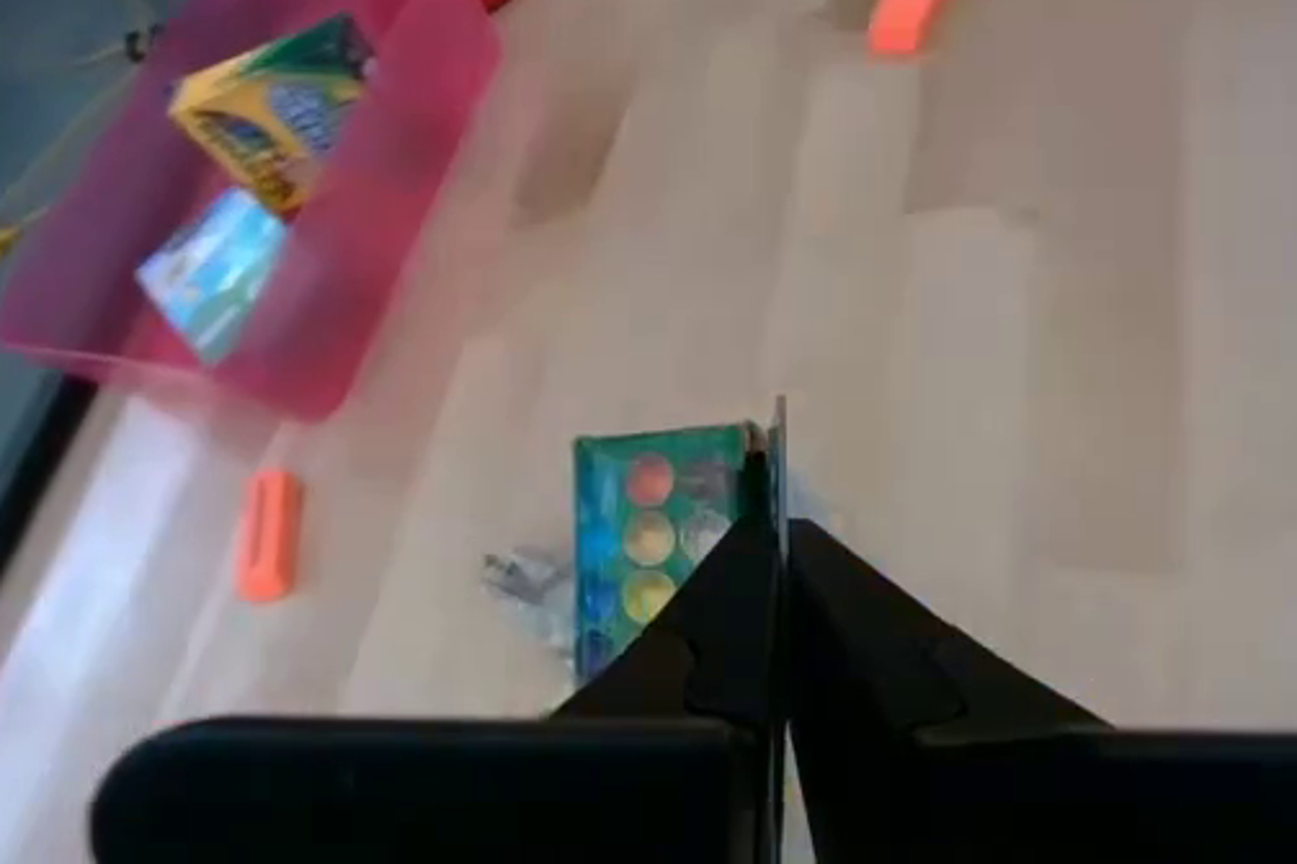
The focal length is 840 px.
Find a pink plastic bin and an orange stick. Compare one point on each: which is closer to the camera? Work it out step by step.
Pink plastic bin: at (78, 318), depth ≈ 43.2 cm
Orange stick: at (266, 550), depth ≈ 35.1 cm
Comparison: 35.1 < 43.2
Closer to the camera: orange stick
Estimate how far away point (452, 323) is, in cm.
38.2
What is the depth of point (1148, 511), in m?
0.246
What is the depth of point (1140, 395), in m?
0.261
